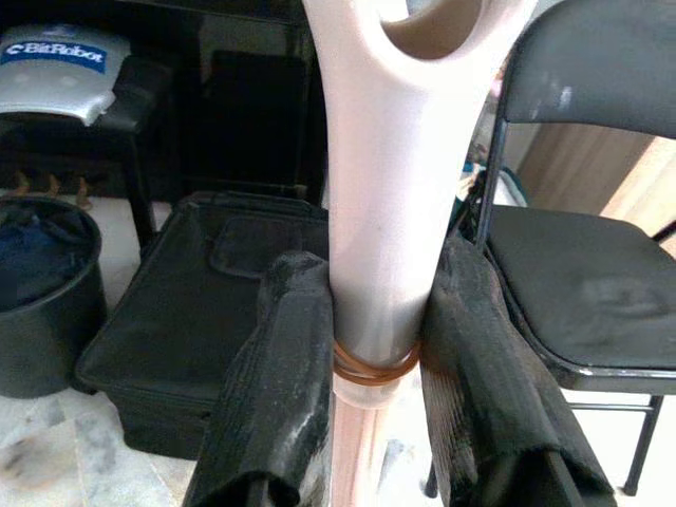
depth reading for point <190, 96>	912 millimeters
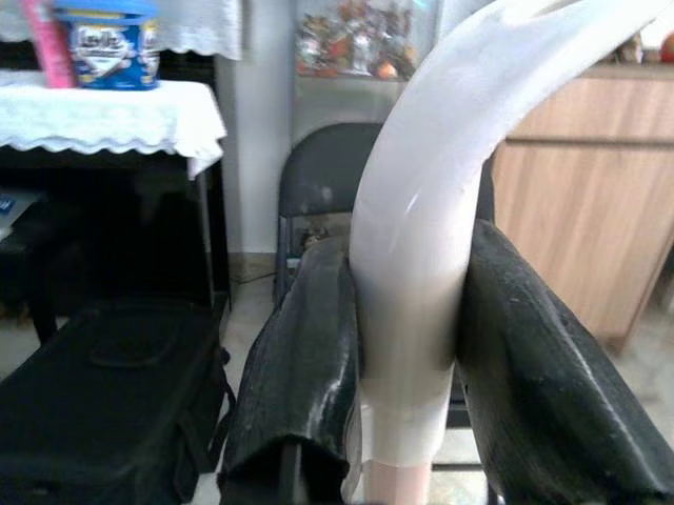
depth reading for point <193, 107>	889 millimeters
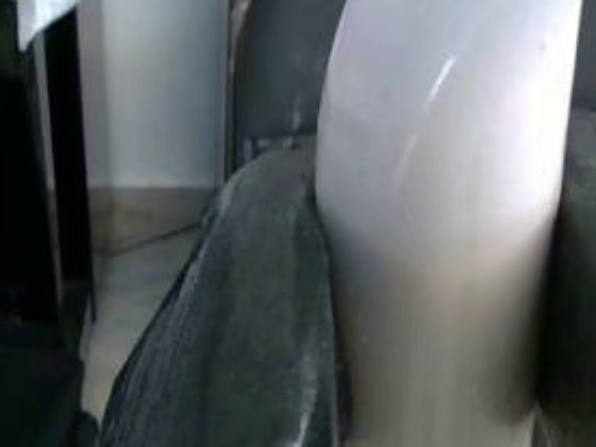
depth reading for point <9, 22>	803 millimeters
